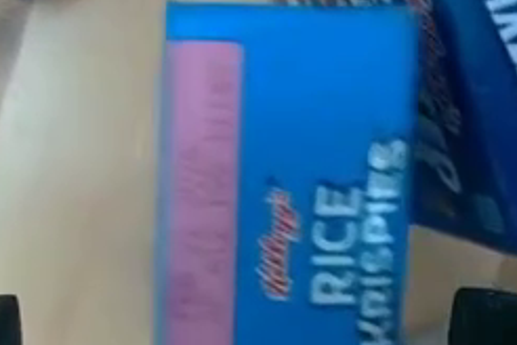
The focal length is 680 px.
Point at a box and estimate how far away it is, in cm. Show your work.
Pixel: (284, 158)
Edges: (158, 222), (406, 230)
Size in the image = √((406 - 158)² + (230 - 222)²) = 248 px
Actual size ≈ 3.7 cm
Depth = focal length × actual size / size in the image = 680 × 3.7 / 248 = 10.1 cm
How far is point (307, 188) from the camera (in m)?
0.100
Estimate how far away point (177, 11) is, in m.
0.098
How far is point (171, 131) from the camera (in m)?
0.100
